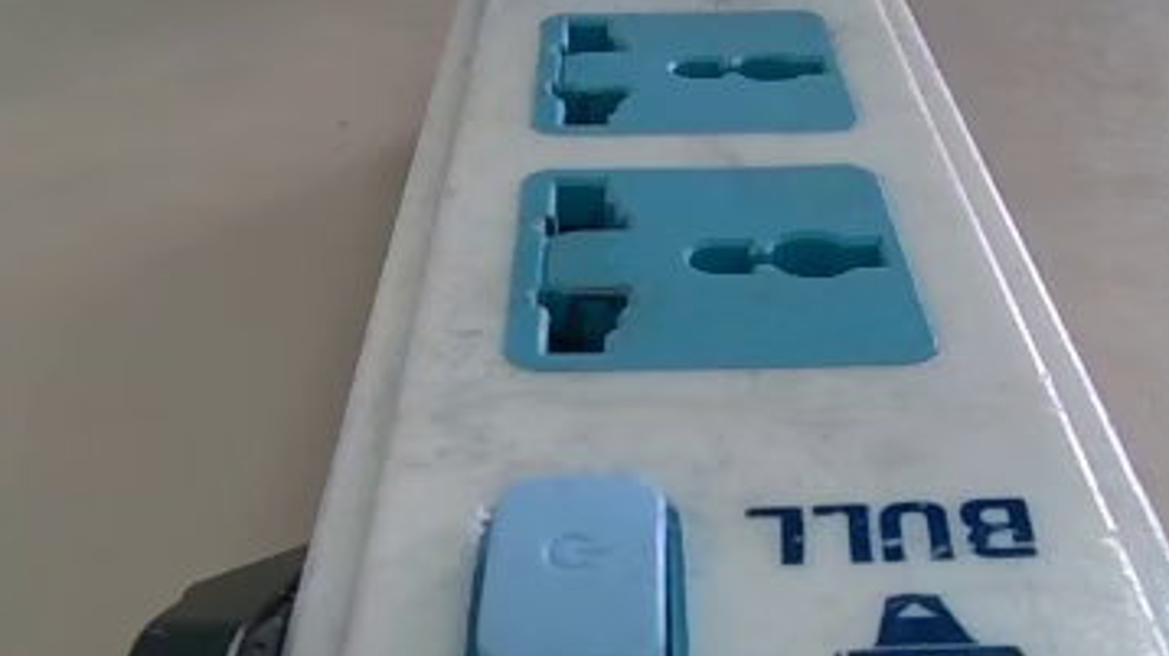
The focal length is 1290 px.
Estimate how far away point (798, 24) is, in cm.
15.7
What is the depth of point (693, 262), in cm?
11.4
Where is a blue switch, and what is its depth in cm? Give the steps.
Position in the image: (576, 634)
Opposite edges: (475, 602), (677, 602)
Span in pixels = 677 - 475 = 202 px
Real span ≈ 1.2 cm
Distance from the camera = focal length · real span / span in pixels = 1290 · 1.2 / 202 = 7.7 cm
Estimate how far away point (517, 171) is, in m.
0.127
